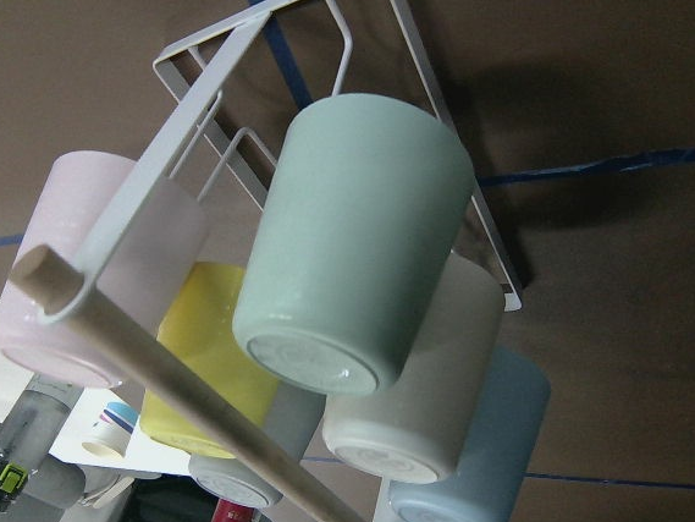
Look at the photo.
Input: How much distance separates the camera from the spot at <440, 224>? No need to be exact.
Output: 19 centimetres
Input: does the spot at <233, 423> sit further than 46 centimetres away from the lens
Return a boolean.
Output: false
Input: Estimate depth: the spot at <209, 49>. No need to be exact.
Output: 29 centimetres
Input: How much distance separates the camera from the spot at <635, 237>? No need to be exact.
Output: 32 centimetres
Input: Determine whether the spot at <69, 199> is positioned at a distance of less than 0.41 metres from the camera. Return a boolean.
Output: true
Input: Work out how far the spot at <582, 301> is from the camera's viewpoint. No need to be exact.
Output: 37 centimetres
